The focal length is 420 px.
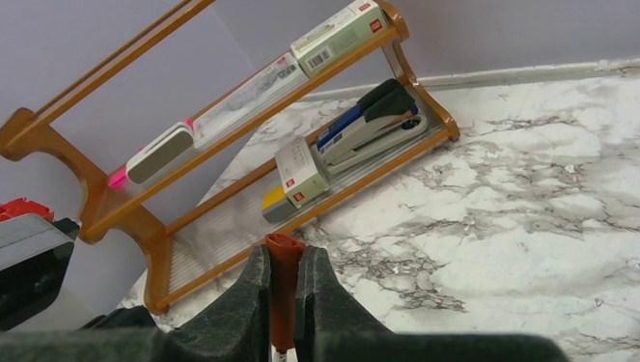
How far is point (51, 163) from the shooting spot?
0.638 meters

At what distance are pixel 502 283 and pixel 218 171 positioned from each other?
0.585 metres

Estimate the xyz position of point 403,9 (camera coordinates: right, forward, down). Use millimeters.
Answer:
(117, 610, -244)

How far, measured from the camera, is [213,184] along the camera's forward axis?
807 mm

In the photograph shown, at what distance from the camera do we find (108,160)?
70.1 centimetres

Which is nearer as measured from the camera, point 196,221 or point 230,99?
point 230,99

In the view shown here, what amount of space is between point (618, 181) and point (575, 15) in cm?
22.1

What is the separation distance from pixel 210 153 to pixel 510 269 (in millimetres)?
357

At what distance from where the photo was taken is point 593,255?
0.357 m

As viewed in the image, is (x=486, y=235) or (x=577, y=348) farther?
(x=486, y=235)

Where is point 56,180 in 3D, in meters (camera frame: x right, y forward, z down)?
(-0.414, 0.645, -0.001)

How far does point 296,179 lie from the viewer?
0.581 m

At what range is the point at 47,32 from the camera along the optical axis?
627 mm

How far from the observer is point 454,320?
0.378m

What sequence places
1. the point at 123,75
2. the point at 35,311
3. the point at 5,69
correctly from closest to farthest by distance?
the point at 35,311, the point at 5,69, the point at 123,75

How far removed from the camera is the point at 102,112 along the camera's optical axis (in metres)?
0.691

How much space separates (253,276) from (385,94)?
493 millimetres

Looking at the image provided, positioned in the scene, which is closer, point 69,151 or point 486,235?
point 486,235

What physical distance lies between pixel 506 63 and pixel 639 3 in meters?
0.161

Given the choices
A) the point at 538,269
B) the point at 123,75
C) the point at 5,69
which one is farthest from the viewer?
the point at 123,75

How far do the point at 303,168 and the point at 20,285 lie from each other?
44.4cm

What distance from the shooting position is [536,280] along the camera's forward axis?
36.7 cm

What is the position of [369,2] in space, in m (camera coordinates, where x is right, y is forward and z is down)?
(0.057, 0.498, -0.207)
